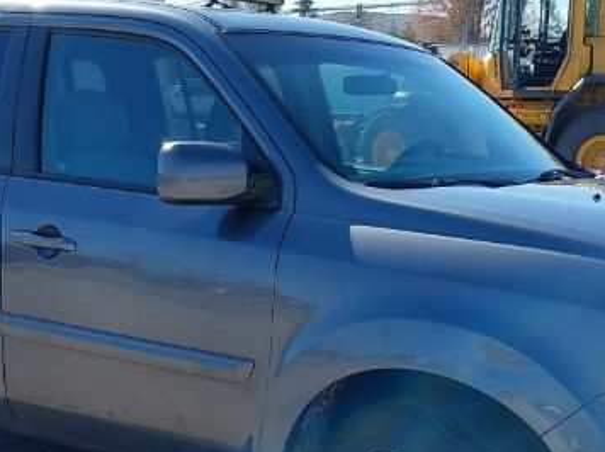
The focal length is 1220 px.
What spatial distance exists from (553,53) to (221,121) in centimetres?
1241

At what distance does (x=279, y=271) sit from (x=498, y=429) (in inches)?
32.7

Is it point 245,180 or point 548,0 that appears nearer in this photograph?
point 245,180

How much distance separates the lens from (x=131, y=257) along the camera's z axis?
4.05 m

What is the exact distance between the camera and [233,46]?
4.18 m

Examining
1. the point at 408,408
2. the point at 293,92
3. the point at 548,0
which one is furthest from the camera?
the point at 548,0

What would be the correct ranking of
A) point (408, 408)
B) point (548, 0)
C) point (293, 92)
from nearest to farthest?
1. point (408, 408)
2. point (293, 92)
3. point (548, 0)

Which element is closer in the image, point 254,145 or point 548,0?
point 254,145

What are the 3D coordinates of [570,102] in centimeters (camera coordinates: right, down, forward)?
(332, -152, 1533)

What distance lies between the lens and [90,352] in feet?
13.7

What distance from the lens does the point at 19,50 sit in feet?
15.0

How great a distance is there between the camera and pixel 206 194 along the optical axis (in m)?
3.70

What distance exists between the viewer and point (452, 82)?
4.98 metres

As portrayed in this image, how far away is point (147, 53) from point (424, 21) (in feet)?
177

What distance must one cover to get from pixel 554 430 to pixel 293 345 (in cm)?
87

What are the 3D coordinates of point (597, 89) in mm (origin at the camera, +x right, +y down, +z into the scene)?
(3685, -1699, 15458)

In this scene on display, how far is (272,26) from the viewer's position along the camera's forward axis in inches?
177

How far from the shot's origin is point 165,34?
4.27 metres

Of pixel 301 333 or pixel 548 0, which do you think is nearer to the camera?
pixel 301 333

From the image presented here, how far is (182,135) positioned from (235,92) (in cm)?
26

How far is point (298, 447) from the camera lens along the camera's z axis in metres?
3.77

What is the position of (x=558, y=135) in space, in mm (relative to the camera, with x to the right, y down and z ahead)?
(3203, -1130, 15441)

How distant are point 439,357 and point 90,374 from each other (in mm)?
1411
